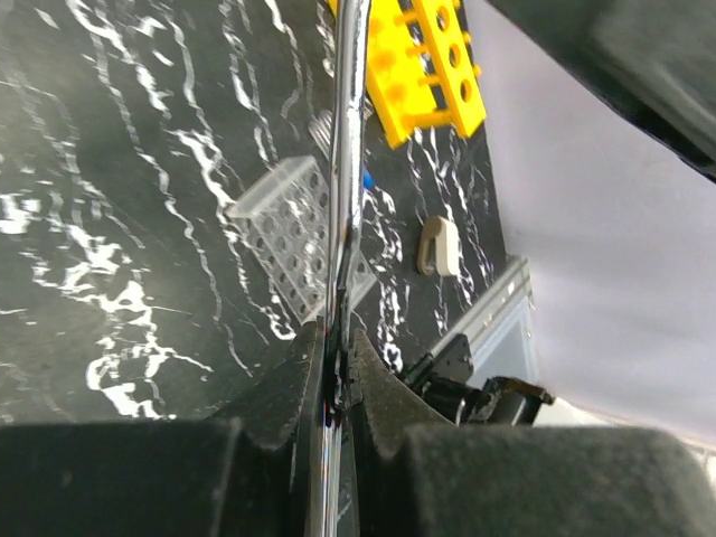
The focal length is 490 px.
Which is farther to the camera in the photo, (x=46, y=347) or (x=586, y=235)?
(x=586, y=235)

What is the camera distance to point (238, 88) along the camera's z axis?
0.37 m

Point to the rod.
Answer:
[347, 169]

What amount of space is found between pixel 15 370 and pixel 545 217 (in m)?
0.63

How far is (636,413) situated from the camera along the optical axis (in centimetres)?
76.4

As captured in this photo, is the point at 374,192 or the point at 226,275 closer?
the point at 226,275

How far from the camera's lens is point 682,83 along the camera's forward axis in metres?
0.09

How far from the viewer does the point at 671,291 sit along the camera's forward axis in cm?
62.9

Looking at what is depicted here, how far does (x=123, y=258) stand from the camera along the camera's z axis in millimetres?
316

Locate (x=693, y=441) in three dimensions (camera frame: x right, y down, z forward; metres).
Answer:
(0.492, 0.253, 0.715)

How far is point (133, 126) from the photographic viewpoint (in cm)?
31.2

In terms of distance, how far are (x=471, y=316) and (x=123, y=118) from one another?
491mm

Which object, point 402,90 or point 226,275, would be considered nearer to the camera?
point 226,275

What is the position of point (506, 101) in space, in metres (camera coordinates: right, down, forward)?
(0.191, -0.217, 0.632)

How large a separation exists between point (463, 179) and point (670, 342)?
14.51 inches

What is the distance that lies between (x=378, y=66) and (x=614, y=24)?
40.2cm

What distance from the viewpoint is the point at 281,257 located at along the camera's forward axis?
406 millimetres

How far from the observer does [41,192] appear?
0.911 ft
